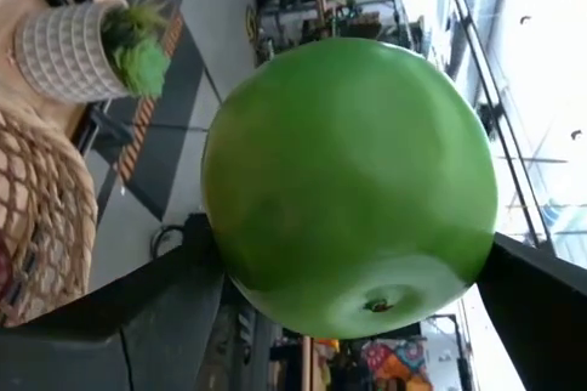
Confirm or deny: the apple is wider than 3.1 centimeters. Write 1 for yes and 0 for no.

1

